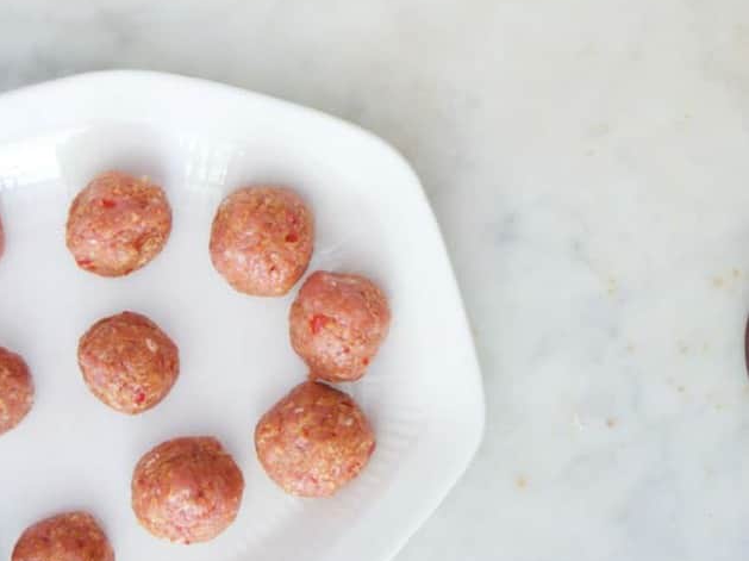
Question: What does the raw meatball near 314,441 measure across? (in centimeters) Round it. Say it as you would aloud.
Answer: four centimetres

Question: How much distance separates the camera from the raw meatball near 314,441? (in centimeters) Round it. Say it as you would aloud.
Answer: sixty-one centimetres

